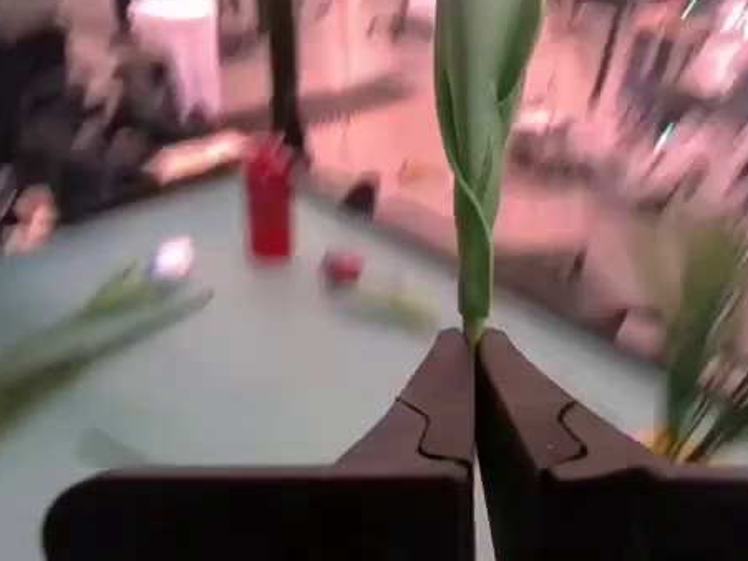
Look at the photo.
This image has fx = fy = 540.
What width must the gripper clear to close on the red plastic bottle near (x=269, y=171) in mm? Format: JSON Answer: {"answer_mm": 46}
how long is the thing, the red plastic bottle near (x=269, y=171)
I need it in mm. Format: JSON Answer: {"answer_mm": 137}
